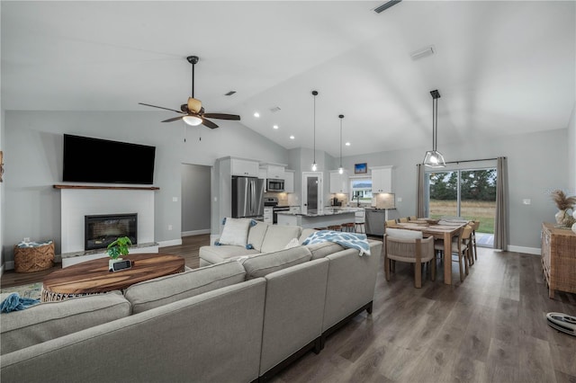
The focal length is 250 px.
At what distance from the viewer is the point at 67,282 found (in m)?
2.32

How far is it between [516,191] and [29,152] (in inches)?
388

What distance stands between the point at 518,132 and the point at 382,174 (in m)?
3.23

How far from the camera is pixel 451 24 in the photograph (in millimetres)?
3107

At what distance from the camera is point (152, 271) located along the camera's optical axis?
2639mm

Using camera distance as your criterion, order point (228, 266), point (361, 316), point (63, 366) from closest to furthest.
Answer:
point (63, 366)
point (228, 266)
point (361, 316)

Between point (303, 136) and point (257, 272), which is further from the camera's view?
point (303, 136)

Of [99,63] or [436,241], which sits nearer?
[99,63]

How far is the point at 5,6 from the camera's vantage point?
6.89ft

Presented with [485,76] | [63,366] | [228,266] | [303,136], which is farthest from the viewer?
[303,136]

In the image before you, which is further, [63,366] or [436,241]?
[436,241]

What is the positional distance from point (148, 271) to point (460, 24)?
4666 mm

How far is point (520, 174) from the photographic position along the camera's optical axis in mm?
5609

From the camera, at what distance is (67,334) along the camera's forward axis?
955mm

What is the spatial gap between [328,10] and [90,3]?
2294 millimetres

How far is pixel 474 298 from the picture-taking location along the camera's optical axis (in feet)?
10.3

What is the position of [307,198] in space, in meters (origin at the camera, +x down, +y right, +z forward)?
(0.23, 0.66, 8.51)

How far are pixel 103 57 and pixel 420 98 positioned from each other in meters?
5.24

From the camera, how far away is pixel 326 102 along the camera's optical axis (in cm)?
575

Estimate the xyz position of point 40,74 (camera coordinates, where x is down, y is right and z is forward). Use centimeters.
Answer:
(-153, -323, 324)

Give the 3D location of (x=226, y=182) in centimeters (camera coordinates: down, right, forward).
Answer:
(-24, -172, 693)

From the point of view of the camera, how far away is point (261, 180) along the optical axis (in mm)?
7406

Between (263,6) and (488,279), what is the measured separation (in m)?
4.83
